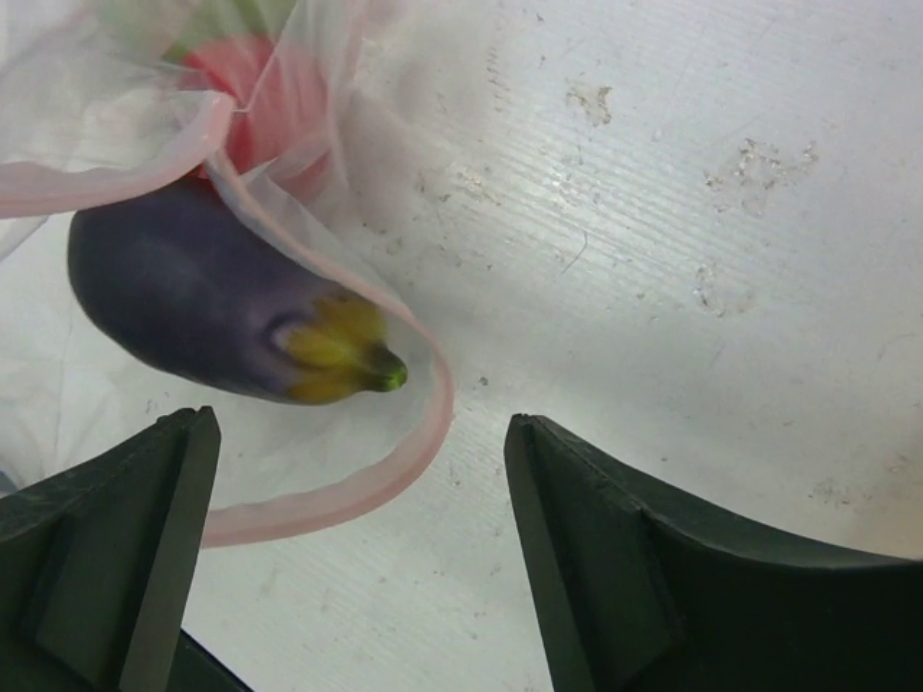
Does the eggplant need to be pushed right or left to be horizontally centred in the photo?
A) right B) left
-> A
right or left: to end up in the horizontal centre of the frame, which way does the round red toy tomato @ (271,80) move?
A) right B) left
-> A
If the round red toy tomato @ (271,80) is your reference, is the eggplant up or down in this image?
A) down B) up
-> A
